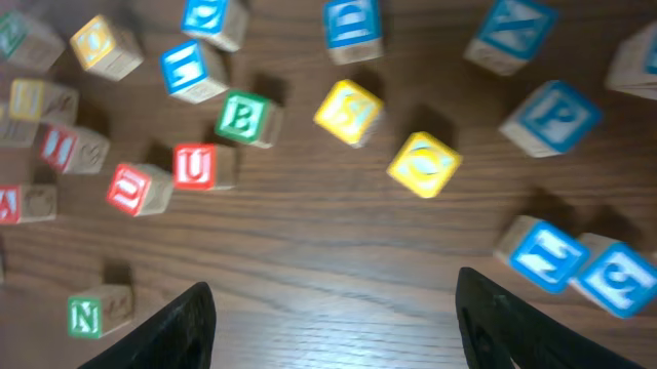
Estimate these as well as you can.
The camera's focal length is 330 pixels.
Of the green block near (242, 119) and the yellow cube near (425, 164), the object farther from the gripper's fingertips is the green block.
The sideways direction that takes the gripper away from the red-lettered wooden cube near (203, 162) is right.
